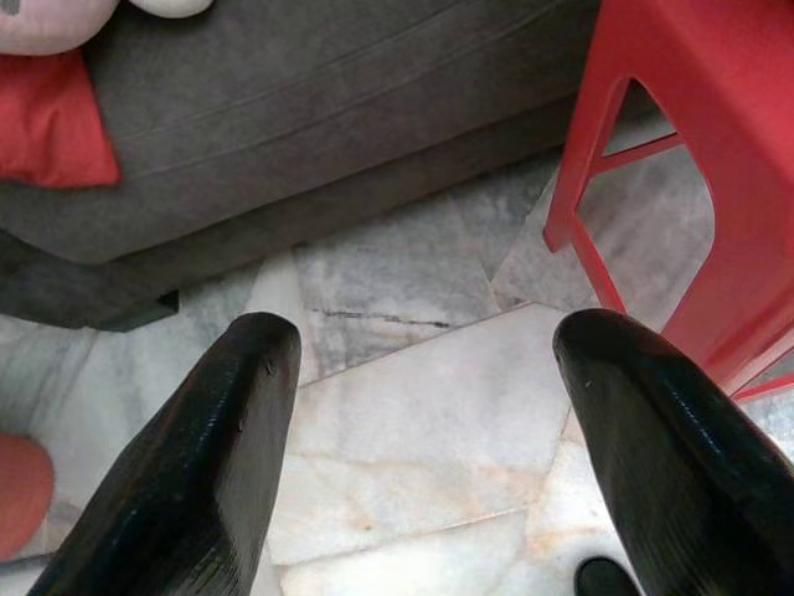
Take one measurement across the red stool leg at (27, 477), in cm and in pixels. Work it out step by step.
Physical size ≈ 16.1 cm
Endpoints: (27, 440), (27, 541)
Size in the image = 541 − 440 = 101 px
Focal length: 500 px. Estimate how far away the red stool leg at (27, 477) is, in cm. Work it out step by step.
Distance = focal length × physical size ÷ size in the image = 500 × 16.1 ÷ 101 = 79.7 cm
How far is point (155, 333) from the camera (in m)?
0.910
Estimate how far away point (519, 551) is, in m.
0.608
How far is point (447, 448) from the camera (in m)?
0.679
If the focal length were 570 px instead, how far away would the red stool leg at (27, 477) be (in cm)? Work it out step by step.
Distance = focal length × physical size ÷ size in the image = 570 × 16.1 ÷ 101 = 90.9 cm
